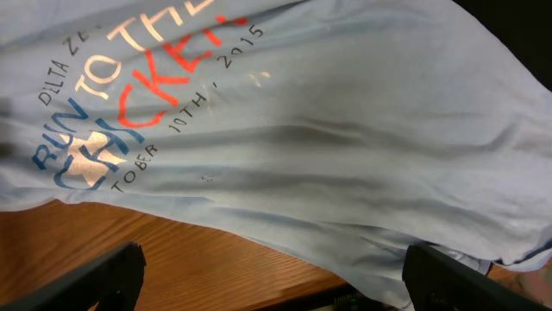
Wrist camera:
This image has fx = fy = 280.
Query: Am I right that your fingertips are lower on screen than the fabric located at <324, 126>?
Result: Yes.
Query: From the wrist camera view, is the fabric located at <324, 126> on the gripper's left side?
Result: No
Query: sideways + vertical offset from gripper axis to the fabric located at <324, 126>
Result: It's 5.2 centimetres right and 2.4 centimetres down in the gripper's frame.
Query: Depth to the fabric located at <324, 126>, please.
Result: I'd say 29.3 centimetres.
